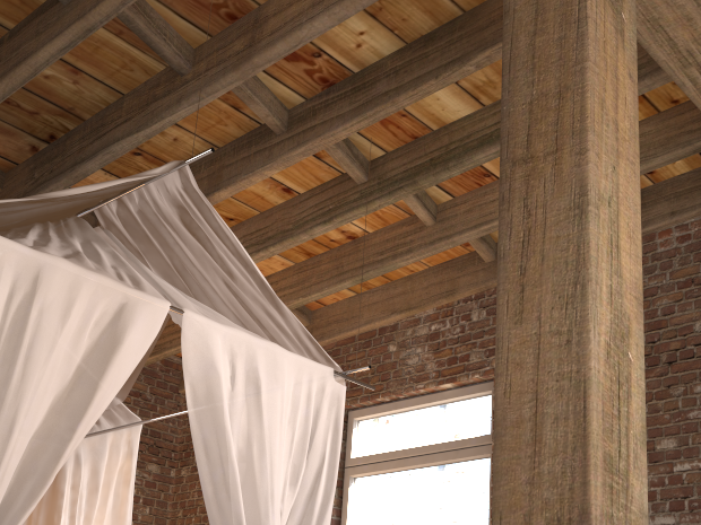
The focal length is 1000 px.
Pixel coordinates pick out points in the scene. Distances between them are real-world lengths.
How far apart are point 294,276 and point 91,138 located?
5.91ft

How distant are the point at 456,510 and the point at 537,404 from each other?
362 cm

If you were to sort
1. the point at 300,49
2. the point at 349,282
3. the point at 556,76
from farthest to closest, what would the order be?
the point at 349,282 → the point at 300,49 → the point at 556,76

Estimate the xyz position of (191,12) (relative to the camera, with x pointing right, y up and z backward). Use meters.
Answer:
(-0.67, 1.05, -4.50)

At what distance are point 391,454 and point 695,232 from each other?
236 centimetres

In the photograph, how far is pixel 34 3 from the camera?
14.8 ft

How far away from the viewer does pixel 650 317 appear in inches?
209

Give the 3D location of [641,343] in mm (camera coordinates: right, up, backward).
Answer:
(768, -211, -2585)

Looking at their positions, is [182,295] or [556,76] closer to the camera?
[556,76]

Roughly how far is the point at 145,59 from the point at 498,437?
298 centimetres

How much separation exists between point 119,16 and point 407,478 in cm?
328

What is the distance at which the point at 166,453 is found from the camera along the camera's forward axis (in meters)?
7.75

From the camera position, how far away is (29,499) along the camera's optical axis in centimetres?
304

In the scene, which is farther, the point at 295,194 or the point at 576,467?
the point at 295,194

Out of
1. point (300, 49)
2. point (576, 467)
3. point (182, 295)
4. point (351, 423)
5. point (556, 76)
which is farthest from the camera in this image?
point (351, 423)

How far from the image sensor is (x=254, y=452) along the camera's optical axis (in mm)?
3763

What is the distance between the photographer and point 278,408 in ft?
12.7

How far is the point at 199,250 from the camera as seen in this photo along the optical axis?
164 inches

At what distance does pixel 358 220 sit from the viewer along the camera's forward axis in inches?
237

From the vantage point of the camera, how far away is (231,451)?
3.63 m

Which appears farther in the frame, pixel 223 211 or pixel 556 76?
pixel 223 211

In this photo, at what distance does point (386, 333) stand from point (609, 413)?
4331mm

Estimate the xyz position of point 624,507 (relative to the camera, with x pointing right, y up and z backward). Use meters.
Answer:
(0.66, -0.59, -2.32)
